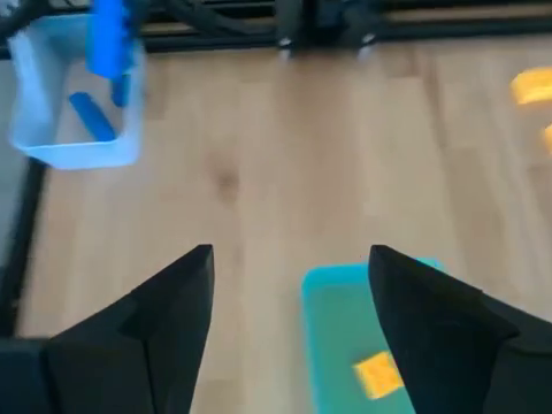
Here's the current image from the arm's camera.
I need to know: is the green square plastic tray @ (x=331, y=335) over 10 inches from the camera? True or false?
True
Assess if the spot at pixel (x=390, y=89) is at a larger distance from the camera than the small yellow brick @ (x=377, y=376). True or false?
True
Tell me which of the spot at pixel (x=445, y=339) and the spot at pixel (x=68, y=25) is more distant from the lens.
The spot at pixel (x=68, y=25)
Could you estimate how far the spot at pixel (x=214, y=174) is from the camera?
17.4 inches
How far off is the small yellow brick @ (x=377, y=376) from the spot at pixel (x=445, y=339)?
12.2 inches
